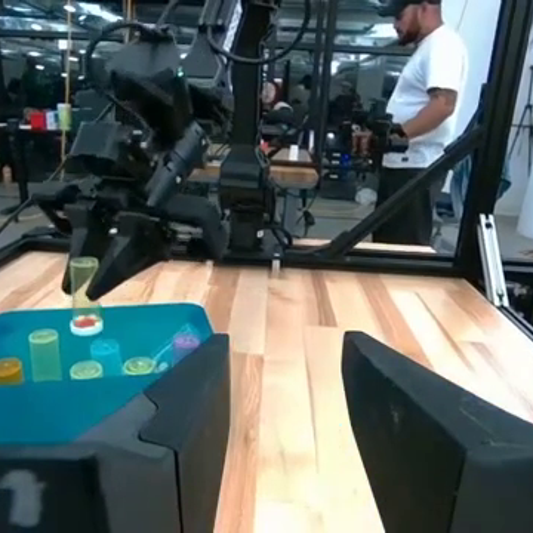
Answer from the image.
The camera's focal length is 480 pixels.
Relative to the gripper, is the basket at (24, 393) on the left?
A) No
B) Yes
B
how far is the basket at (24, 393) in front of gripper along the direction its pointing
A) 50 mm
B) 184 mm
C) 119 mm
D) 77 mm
B
